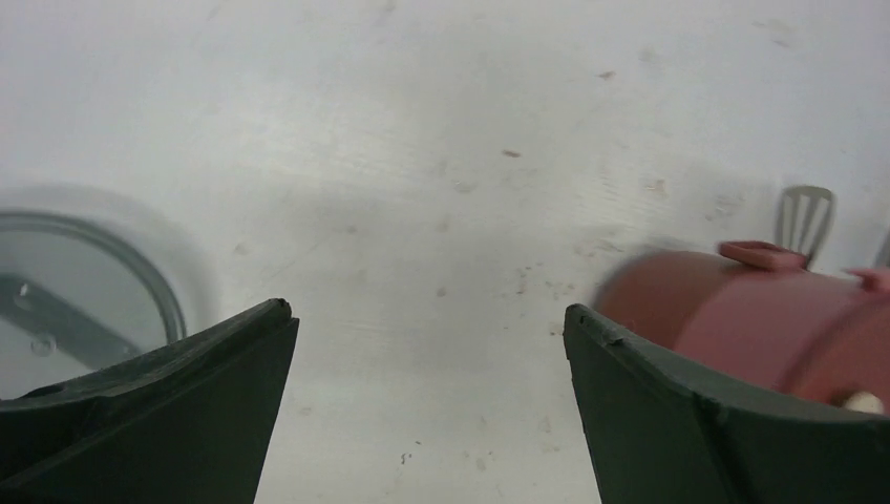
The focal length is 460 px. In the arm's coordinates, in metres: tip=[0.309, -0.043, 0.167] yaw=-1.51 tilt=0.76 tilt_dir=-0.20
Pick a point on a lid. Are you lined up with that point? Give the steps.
Lid: at (90, 312)
Spot straight below the gripper: (377, 244)
Offset right in the image ≈ -0.179 m
Offset up in the image ≈ -0.039 m
Image right, in the arm's axes = (cos(yaw), sin(yaw)) = (cos(-1.51), sin(-1.51)) = (0.061, -0.998)
Image up, in the arm's axes = (-sin(yaw), cos(yaw)) = (0.998, 0.061)
Move = offset right × image right + offset up × image up = -0.179 × (0.061, -0.998) + (-0.039) × (0.998, 0.061) = (-0.050, 0.176) m
New position = tip + move = (0.309, -0.043) + (-0.050, 0.176) = (0.259, 0.133) m
Distance to move = √((-0.050)² + 0.176²) = 0.183 m
Lined up (within 0.02 m)? 0.183 ≥ 0.02, so no
